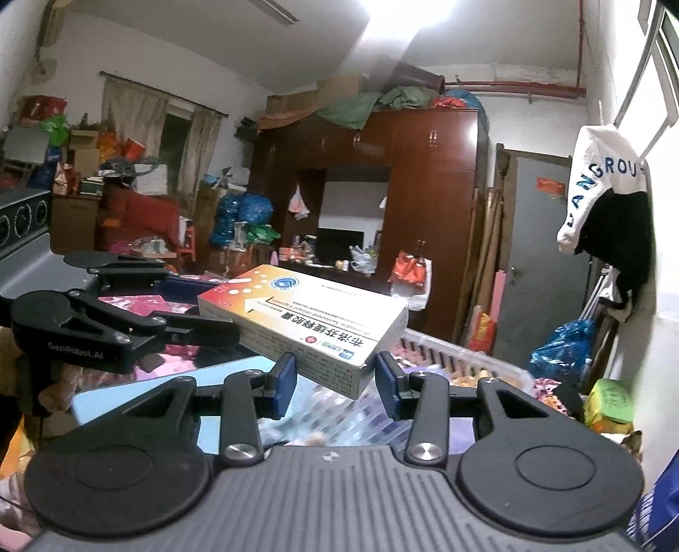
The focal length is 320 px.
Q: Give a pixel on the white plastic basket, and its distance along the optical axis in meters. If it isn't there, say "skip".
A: [458, 361], 0.4 m
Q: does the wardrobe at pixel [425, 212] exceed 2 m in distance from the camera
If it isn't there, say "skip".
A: yes
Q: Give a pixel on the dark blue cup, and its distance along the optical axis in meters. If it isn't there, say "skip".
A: skip
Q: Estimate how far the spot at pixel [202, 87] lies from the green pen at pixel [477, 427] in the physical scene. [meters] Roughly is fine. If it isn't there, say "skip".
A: skip
